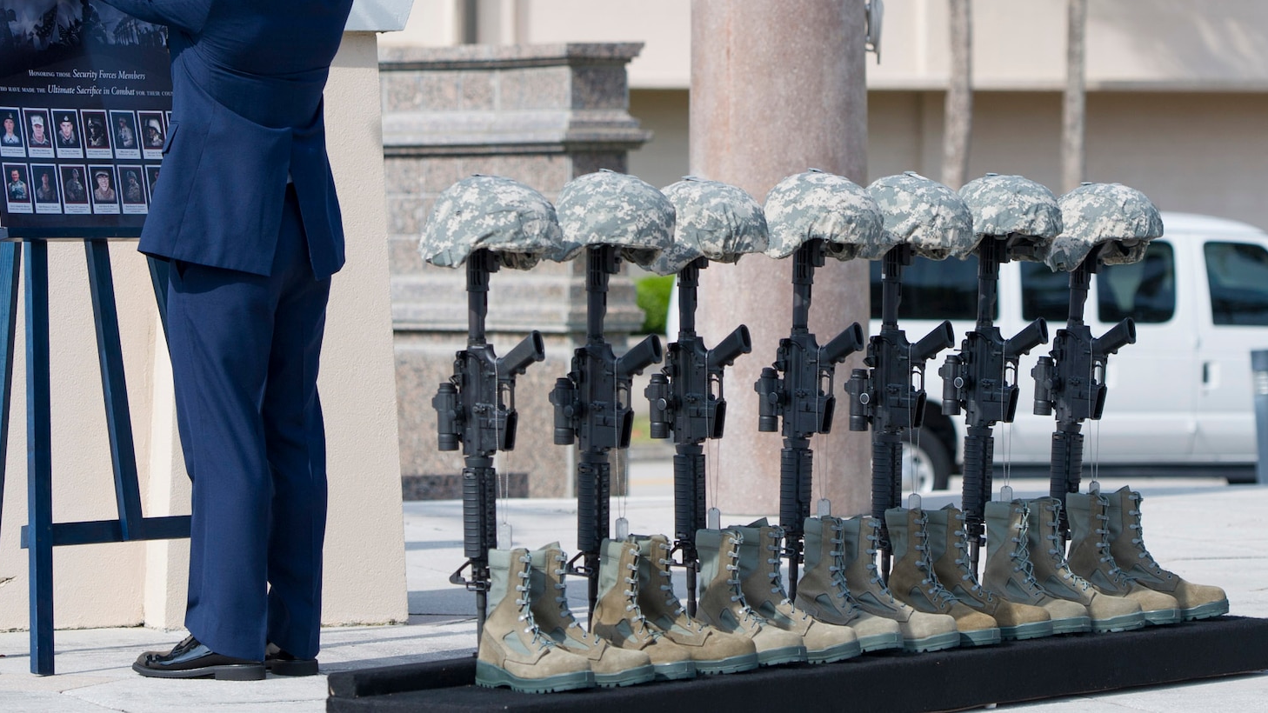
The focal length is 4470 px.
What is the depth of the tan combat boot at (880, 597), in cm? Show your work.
Edge pixels: (845, 520), (944, 649)
Physical size ≈ 35.0 cm
Size in pixels = √((944 − 845)² + (649 − 520)²) = 163 px
Distance from the camera = focal length × physical size / size in pixels = 4470 × 35.0 / 163 = 959.8 cm
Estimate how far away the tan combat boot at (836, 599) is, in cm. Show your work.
Edge pixels: (806, 518), (876, 651)
Physical size ≈ 31.8 cm
Size in pixels = √((876 − 806)² + (651 − 518)²) = 150 px
Distance from the camera = focal length × physical size / size in pixels = 4470 × 31.8 / 150 = 947.6 cm
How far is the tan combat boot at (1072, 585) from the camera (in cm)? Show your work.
Edge pixels: (1030, 500), (1128, 630)
Physical size ≈ 37.4 cm
Size in pixels = √((1128 − 1030)² + (630 − 500)²) = 163 px
Distance from the camera = focal length × physical size / size in pixels = 4470 × 37.4 / 163 = 1025.6 cm
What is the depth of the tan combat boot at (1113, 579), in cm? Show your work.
Edge pixels: (1067, 492), (1160, 624)
Physical size ≈ 37.9 cm
Size in pixels = √((1160 − 1067)² + (624 − 492)²) = 161 px
Distance from the camera = focal length × physical size / size in pixels = 4470 × 37.9 / 161 = 1052.3 cm
